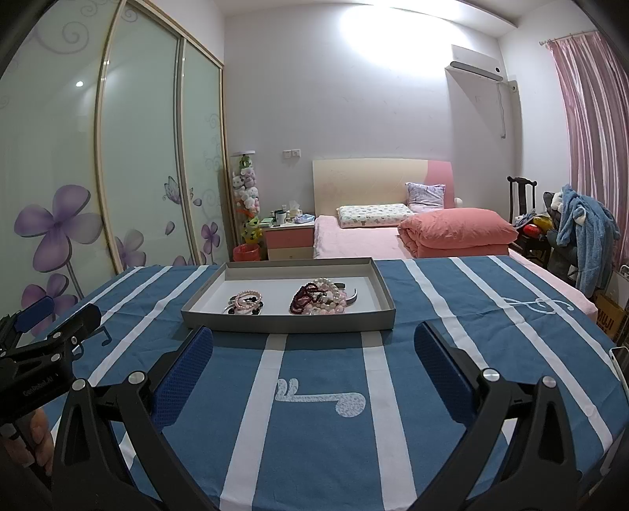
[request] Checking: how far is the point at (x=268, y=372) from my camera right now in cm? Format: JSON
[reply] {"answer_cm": 26.5}
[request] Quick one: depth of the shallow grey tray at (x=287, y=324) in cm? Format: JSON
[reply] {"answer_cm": 32.5}
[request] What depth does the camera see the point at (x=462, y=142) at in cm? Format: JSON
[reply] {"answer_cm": 210.3}
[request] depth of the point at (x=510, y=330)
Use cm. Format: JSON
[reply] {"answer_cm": 27.0}
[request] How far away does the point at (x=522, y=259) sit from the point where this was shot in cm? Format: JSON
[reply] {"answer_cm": 112.9}
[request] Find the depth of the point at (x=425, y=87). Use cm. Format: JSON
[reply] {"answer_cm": 193.2}
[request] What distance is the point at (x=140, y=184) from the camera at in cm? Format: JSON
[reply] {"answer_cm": 107.0}
